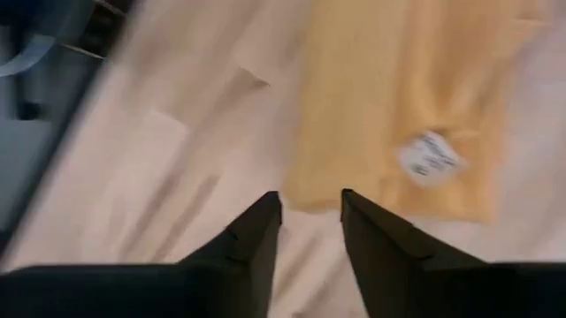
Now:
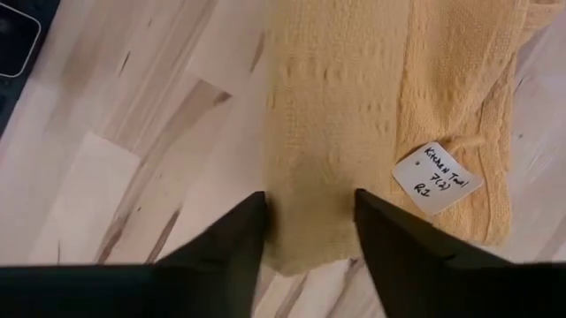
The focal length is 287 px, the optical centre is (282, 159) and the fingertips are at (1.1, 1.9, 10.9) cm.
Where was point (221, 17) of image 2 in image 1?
[265, 18]
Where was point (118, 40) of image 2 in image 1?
[182, 32]
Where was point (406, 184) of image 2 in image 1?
[405, 164]
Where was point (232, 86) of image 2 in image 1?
[269, 75]
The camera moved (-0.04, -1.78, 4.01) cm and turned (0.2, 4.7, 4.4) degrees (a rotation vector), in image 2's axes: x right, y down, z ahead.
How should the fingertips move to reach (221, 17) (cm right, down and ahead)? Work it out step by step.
Match in image 1: (265, 18)
Lens distortion: small
Corrected for the turn = (265, 18) rotated by (-0.2, -4.7, -4.4) degrees = (230, 21)
Parallax in x = 230 - 221 = 9 px, too small to triangulate
Depth by eye ≈ 19.8 cm
Right of the camera = (x - centre x) · depth / focal length = (221 - 282) · 19.8 / 287 = -4.2 cm
Down from the camera = (y - centre y) · depth / focal length = (17 - 159) · 19.8 / 287 = -9.8 cm
Offset = (right, down, depth) - fingertips = (-4.2, -9.8, 19.8) - (1.1, 1.9, 10.9) = (-5.3, -11.7, 8.9) cm
If I closed now, would that point be between the fingertips? no
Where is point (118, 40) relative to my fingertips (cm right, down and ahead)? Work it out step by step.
Match in image 1: (182, 32)
Lens distortion: small
Corrected for the turn = (182, 32) rotated by (-0.2, -4.7, -4.4) degrees = (145, 38)
Parallax in x = 145 - 118 = 27 px
Pixels from centre = 145 - 282 = -137 px
Depth = (focal length · move right - pixels from centre · move ahead) / parallax = (287 · (-0.04) - (-137) · 4.01) / 27 = (-11.48 - (-549.37)) / 27 = 537.89 / 27 = 19.9 cm
Right of the camera ≈ -11.5 cm
Down from the camera ≈ -8.4 cm
Offset = (right, down, depth) - fingertips = (-11.5, -8.4, 19.9) - (1.1, 1.9, 10.9) = (-12.6, -10.3, 9.0) cm
If I closed now, would that point be between the fingertips? no
